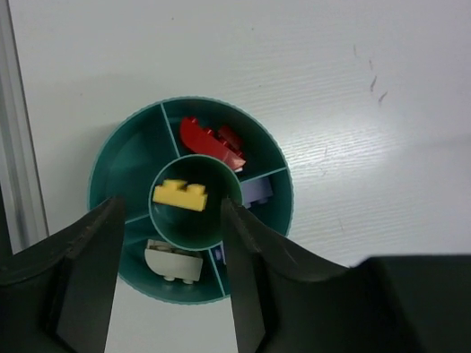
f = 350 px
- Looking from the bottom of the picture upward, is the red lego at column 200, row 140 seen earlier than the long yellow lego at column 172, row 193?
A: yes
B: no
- B
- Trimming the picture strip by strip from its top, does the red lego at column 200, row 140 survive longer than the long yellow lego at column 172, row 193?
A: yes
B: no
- B
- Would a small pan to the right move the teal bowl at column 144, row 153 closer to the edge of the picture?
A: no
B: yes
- B
